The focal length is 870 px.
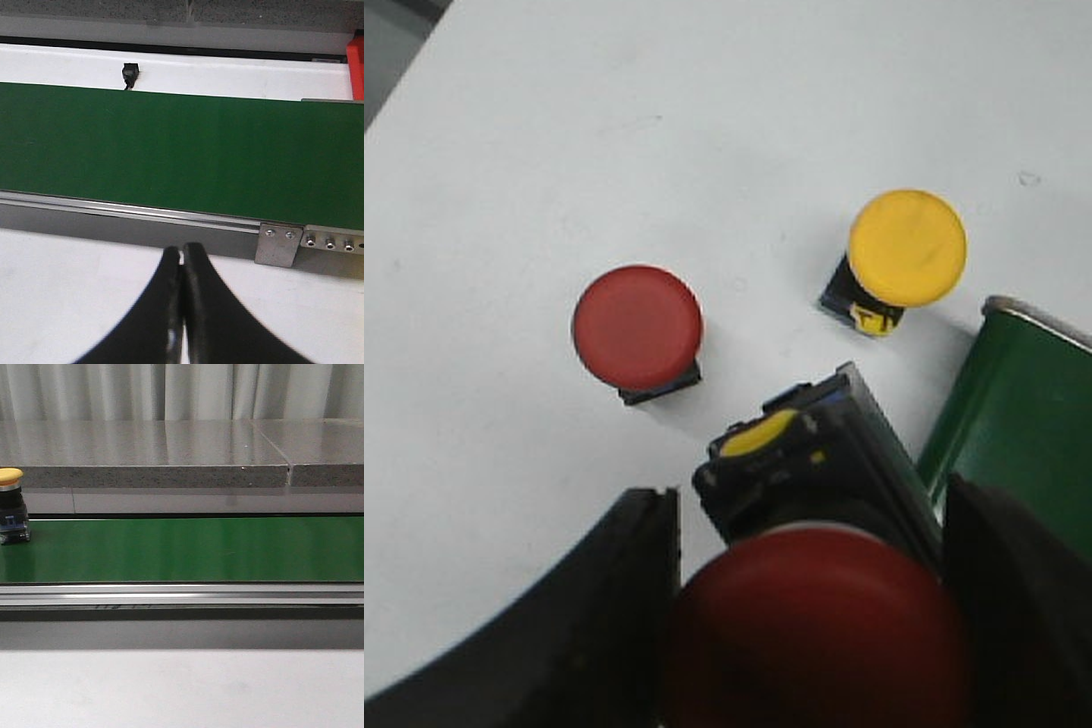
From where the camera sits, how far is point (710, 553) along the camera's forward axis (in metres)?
0.333

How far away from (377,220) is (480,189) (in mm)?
38

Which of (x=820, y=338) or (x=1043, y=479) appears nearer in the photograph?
(x=1043, y=479)

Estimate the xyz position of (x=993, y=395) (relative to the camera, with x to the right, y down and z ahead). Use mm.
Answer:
(84, 10, 271)

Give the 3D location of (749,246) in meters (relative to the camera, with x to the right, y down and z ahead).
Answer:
(0.008, -0.046, 0.344)

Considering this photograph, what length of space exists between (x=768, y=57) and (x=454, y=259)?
0.476 feet

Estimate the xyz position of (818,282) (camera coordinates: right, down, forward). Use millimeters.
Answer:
(36, -32, 344)

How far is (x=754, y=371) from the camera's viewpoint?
340 millimetres

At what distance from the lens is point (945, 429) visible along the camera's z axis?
10.85 inches

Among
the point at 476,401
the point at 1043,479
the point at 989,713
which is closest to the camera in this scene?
the point at 989,713

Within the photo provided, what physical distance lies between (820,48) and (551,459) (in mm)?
193

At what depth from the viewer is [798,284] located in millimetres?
343

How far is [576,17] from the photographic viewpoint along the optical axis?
35.0 centimetres

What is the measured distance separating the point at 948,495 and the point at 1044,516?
0.169m

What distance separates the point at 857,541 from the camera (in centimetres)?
10.4

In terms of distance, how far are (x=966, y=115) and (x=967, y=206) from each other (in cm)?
3.8

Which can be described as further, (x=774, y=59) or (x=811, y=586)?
(x=774, y=59)

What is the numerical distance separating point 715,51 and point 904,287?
0.142 meters

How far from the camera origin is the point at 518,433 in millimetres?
334

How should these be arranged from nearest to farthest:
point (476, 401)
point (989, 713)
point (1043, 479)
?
point (989, 713), point (1043, 479), point (476, 401)

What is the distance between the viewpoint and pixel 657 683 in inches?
3.95

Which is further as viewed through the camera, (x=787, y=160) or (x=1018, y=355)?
(x=787, y=160)

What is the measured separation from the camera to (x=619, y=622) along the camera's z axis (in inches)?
3.37
